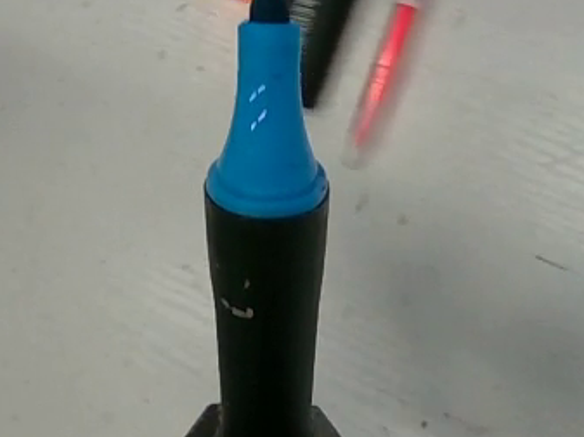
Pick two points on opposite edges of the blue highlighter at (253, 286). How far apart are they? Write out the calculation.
True span: about 1.4 cm
Edge pixels: (214, 286), (319, 286)
Span in the image = 319 - 214 = 105 px
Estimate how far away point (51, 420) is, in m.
0.289
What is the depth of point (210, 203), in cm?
8.5
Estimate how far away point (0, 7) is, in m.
0.284
